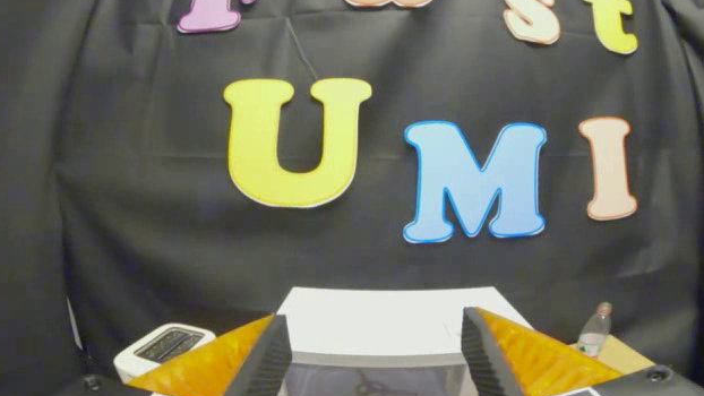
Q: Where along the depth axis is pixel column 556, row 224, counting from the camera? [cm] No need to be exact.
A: 80cm.
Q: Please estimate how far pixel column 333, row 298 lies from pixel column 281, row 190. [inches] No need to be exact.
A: 11in.
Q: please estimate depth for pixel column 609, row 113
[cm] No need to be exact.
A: 79cm.
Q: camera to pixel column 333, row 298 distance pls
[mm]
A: 674mm.
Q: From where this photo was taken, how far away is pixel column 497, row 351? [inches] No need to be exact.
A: 4in.
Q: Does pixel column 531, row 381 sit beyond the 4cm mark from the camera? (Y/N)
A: Y.
